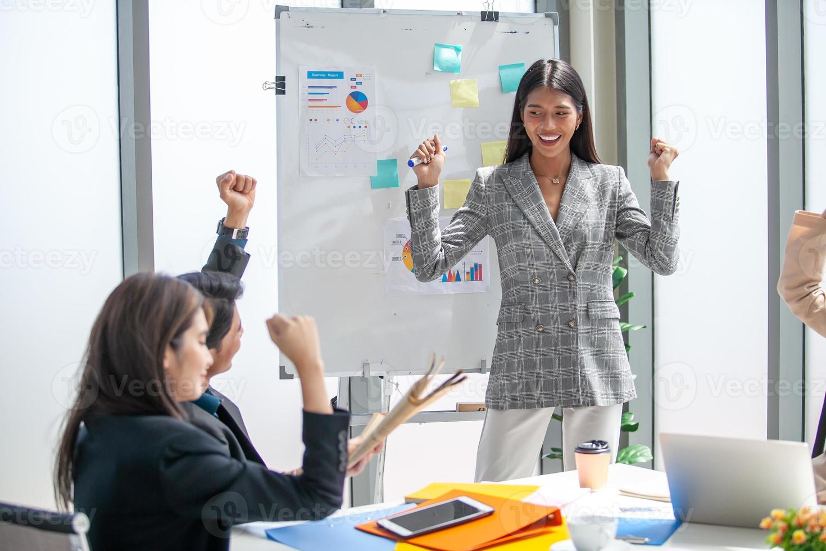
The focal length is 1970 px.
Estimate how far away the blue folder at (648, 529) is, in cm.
429.3
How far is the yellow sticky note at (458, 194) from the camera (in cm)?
547.7
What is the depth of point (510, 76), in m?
5.509
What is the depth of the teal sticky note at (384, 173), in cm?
543.5
